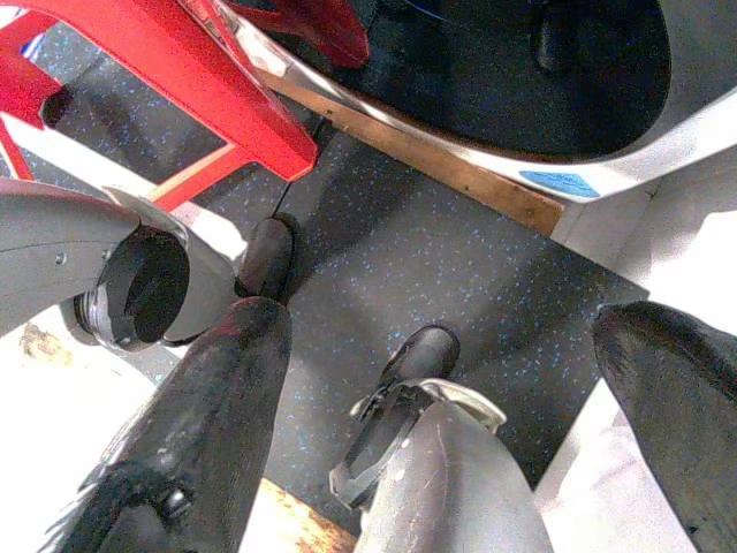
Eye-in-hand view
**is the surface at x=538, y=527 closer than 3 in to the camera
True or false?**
False.

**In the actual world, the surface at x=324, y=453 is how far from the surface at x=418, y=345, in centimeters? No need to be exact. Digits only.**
20

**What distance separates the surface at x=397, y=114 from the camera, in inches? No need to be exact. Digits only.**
23

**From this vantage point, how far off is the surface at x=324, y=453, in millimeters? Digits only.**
633

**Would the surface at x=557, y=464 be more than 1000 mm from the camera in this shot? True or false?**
False.

